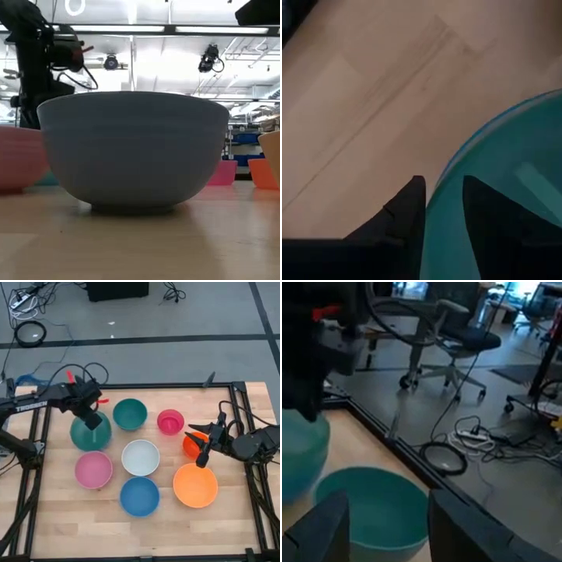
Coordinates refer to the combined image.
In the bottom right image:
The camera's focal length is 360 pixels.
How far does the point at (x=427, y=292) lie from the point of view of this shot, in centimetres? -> 295 cm
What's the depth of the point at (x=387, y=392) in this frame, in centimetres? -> 308 cm
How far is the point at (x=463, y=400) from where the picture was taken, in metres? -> 3.26 m
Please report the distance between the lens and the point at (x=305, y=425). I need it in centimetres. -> 54 cm
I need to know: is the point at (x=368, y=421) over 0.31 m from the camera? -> yep
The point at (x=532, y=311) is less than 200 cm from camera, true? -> nope
